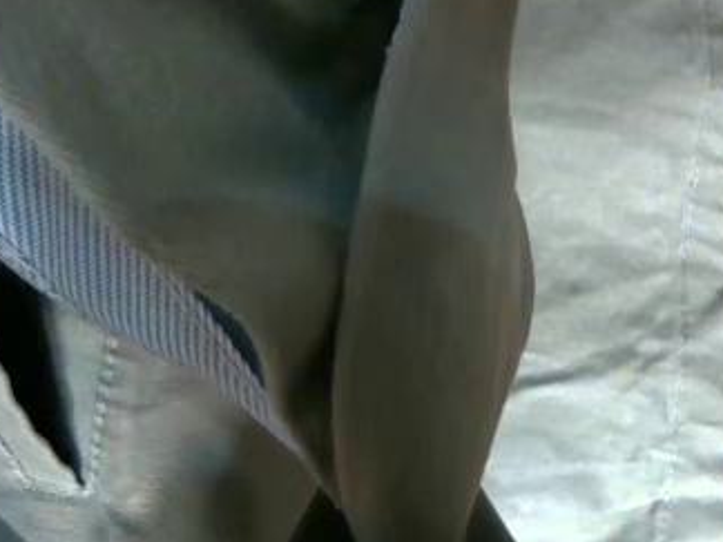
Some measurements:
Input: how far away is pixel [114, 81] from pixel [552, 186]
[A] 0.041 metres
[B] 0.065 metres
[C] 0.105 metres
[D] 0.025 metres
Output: C
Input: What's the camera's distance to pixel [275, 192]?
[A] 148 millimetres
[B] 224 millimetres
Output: A
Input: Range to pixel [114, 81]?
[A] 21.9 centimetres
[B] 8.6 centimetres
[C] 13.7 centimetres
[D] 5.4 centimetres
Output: C
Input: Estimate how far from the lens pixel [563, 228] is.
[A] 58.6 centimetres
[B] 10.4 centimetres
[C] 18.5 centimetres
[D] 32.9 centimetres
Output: C
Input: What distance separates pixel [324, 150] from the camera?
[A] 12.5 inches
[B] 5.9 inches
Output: B
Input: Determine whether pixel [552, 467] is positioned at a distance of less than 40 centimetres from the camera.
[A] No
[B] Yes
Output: B
